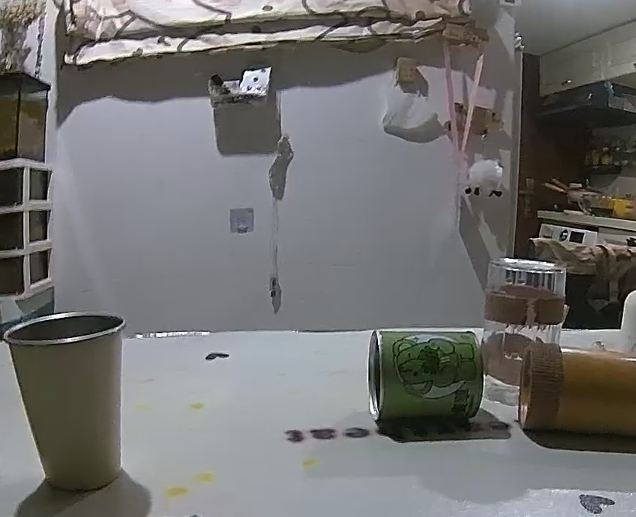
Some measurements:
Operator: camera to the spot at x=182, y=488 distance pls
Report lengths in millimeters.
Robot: 337 millimeters.
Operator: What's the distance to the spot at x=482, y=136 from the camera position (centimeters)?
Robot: 132.8 centimeters.
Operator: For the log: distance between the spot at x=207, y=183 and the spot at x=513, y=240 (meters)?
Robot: 0.741 meters.
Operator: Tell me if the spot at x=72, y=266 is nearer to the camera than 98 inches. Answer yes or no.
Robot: Yes.
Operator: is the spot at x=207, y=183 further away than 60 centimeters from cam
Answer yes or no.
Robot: Yes.
